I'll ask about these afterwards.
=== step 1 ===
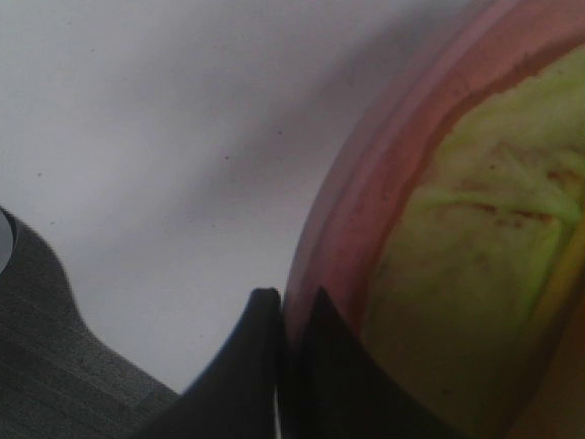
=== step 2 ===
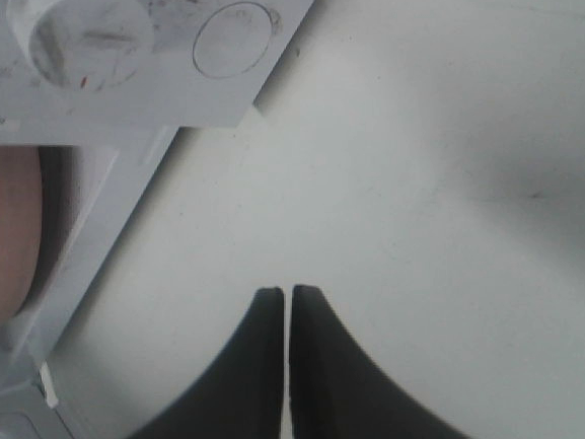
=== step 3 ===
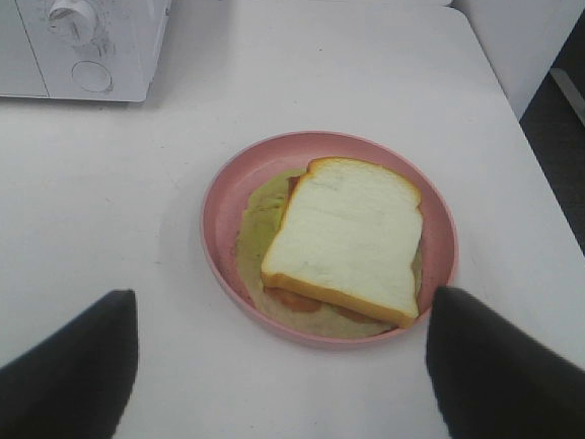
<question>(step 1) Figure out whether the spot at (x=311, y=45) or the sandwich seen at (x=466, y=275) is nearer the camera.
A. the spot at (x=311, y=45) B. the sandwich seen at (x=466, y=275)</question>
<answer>B</answer>
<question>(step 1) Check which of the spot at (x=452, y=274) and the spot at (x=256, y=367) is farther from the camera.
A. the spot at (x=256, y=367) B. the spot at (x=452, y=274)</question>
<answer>B</answer>
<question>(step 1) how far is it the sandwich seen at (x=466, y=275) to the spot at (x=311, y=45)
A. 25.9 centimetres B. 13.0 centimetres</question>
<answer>B</answer>
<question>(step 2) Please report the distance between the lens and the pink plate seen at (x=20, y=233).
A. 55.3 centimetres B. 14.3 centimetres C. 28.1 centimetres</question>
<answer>C</answer>
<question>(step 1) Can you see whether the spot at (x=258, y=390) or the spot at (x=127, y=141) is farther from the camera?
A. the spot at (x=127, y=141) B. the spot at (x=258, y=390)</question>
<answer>A</answer>
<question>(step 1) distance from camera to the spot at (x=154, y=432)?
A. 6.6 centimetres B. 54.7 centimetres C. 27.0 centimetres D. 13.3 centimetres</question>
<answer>A</answer>
